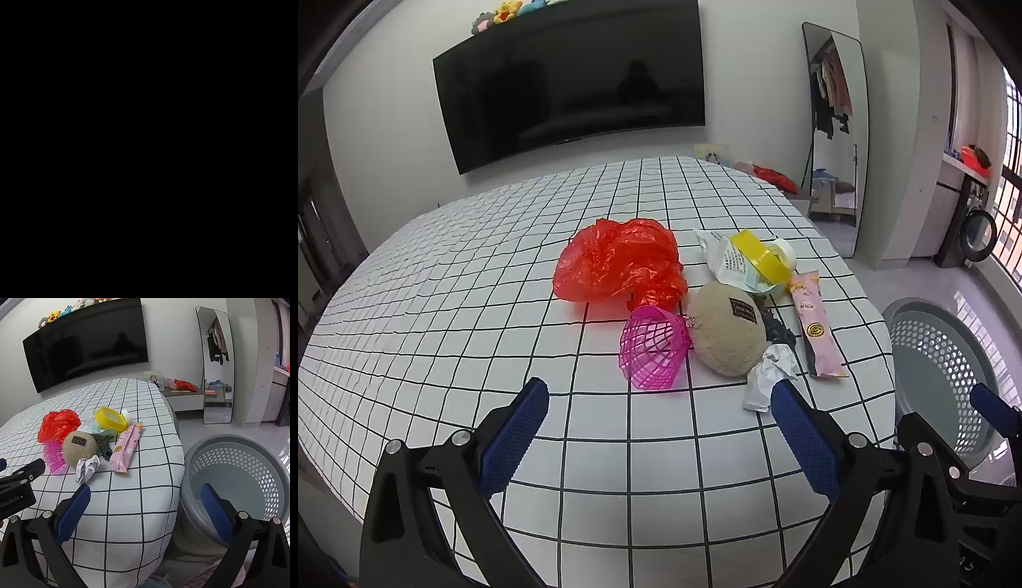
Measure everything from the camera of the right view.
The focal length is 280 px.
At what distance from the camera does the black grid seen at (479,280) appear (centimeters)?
The depth is 32.9 cm.

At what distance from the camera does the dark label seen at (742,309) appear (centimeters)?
The depth is 19.2 cm.

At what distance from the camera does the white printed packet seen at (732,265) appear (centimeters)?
The depth is 22.7 cm.

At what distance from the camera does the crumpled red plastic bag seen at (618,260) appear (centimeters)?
The depth is 23.0 cm.

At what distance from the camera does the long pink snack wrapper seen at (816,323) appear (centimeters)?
The depth is 20.5 cm.

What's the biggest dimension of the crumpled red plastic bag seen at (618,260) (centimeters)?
Looks like 11.8 cm.

